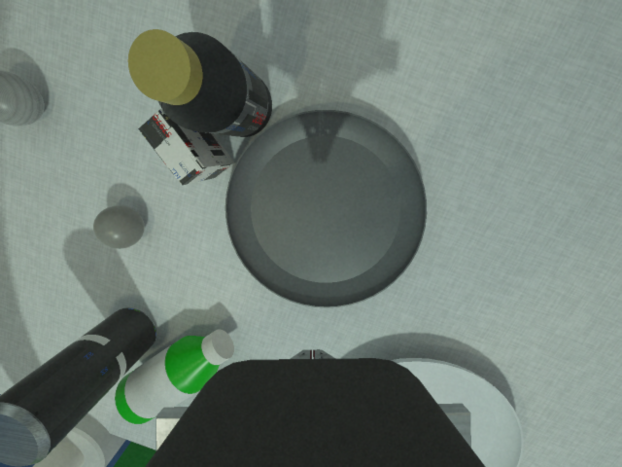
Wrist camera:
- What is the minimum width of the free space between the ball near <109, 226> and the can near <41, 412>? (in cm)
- 7 centimetres.
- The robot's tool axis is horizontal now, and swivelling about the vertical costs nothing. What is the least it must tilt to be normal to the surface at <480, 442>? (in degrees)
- 90°.
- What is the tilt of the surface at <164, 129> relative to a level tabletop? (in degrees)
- 0°.
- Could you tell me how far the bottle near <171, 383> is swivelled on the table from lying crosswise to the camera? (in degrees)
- 36°.
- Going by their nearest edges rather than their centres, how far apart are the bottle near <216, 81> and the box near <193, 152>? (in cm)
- 1 centimetre.
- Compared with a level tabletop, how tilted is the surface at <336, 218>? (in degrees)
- 0°.
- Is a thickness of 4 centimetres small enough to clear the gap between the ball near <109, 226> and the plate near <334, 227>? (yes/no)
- Yes.
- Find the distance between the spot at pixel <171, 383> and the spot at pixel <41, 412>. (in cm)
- 9 centimetres.
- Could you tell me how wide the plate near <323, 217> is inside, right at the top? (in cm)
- 17 centimetres.
